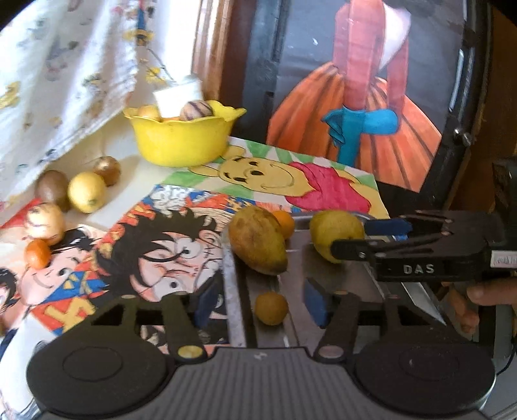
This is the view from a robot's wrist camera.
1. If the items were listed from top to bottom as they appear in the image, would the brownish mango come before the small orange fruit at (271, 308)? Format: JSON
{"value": "yes"}
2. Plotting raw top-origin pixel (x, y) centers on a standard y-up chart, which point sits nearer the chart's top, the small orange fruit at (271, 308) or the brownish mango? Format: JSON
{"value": "the small orange fruit"}
